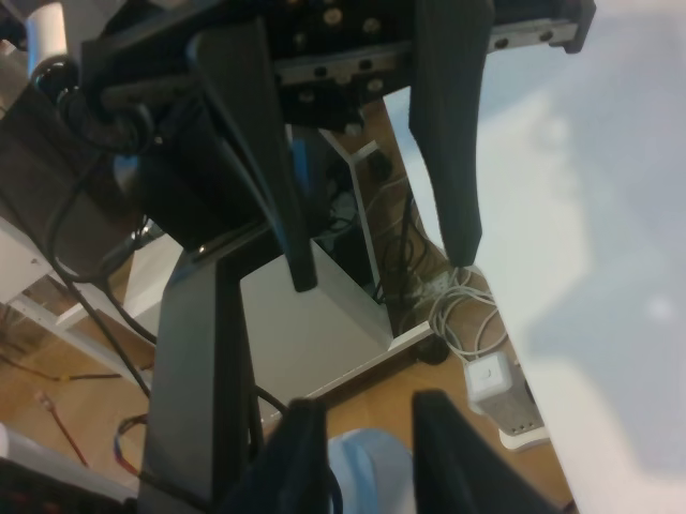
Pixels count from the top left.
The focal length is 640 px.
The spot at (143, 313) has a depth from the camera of 136.0 cm.
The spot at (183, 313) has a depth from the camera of 50.4 cm.
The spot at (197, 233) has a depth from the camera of 52.1 cm.
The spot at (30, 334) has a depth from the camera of 257.7 cm.
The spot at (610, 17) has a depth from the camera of 46.9 cm.
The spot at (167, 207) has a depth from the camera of 49.7 cm.
